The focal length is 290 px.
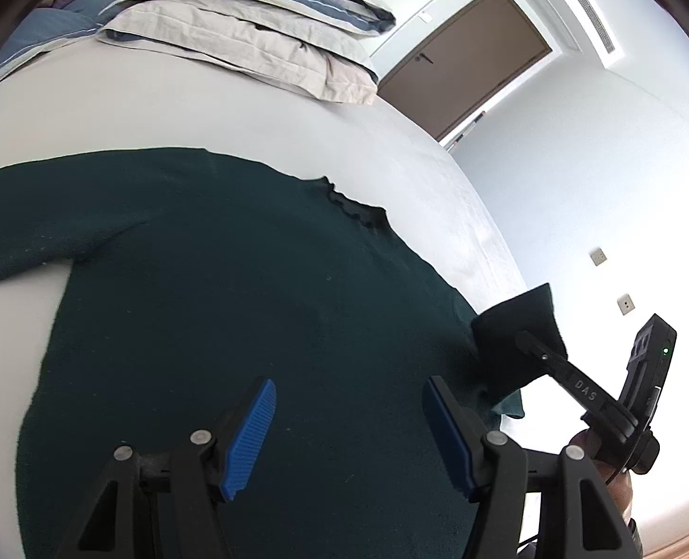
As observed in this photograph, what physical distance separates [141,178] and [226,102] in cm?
25.0

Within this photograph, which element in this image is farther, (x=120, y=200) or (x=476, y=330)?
(x=476, y=330)

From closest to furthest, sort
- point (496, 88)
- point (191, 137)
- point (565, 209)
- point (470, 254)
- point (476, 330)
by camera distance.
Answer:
point (191, 137) → point (476, 330) → point (470, 254) → point (565, 209) → point (496, 88)

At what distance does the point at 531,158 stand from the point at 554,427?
6.338 feet

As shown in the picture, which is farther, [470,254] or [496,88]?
[496,88]

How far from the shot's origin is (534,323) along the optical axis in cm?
28.9

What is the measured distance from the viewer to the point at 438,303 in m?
0.368

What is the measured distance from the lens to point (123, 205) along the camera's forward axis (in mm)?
169

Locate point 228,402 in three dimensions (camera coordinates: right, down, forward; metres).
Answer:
(-0.071, 0.073, 0.151)

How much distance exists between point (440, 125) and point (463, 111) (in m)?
0.288

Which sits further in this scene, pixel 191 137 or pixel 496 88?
pixel 496 88

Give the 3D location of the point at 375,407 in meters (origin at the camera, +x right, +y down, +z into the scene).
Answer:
(0.025, 0.103, 0.215)

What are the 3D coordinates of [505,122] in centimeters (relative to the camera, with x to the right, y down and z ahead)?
(138.9, -141.7, 195.0)

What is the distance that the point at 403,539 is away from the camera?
5.90 inches

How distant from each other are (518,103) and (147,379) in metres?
2.917

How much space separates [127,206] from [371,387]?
0.248 m

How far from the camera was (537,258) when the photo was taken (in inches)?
56.27

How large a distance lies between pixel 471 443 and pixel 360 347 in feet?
0.582

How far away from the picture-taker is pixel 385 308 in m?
0.290

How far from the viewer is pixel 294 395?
0.595 ft

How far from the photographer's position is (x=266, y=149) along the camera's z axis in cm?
34.1

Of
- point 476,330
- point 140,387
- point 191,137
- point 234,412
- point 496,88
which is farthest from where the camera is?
point 496,88

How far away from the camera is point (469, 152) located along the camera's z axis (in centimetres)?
224.1
